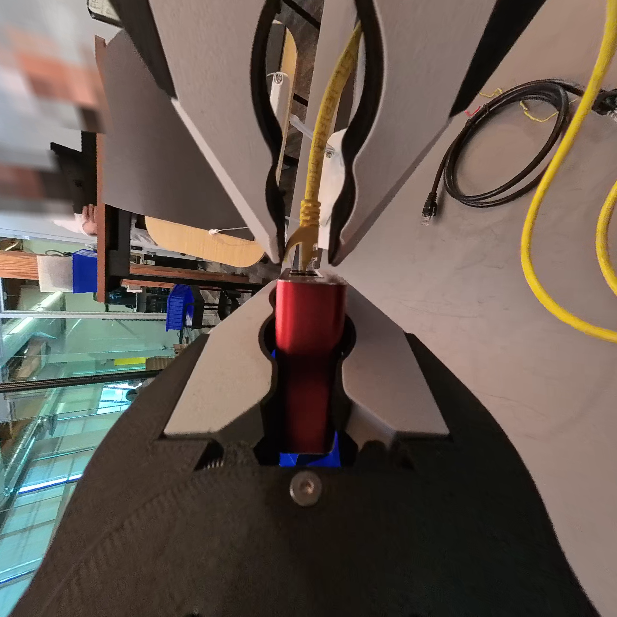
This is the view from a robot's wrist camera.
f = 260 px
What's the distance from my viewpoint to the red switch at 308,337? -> roughly 8.5 centimetres
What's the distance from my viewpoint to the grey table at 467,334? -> roughly 30.3 centimetres
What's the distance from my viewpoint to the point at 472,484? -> roughly 5.3 centimetres
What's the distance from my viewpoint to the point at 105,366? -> roughly 439.1 centimetres
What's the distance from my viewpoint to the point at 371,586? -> roughly 3.8 centimetres
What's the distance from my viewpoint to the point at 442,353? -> roughly 32.8 centimetres
